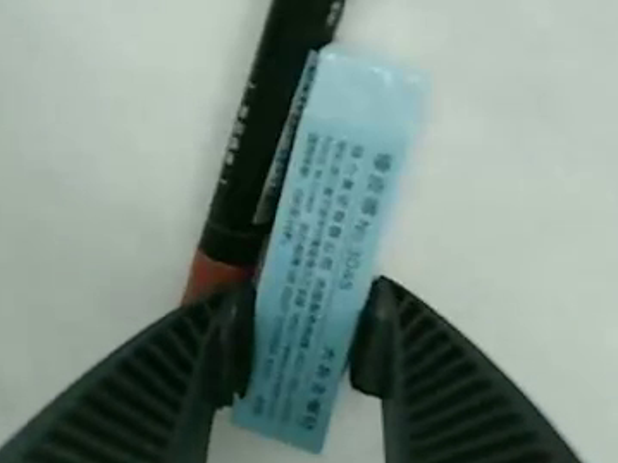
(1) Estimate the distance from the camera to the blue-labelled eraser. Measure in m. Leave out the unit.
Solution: 0.124
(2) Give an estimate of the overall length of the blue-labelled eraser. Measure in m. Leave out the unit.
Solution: 0.066
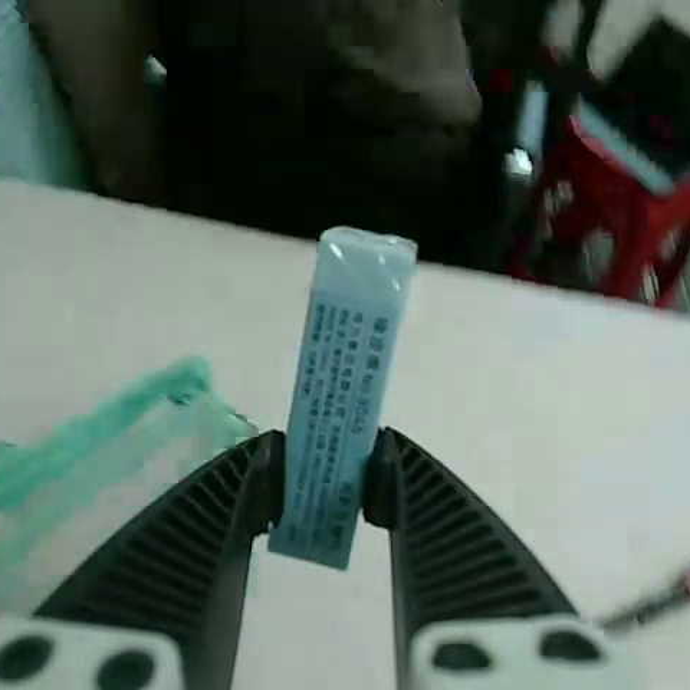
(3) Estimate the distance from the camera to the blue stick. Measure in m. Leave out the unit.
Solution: 0.128
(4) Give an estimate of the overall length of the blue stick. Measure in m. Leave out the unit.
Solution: 0.070
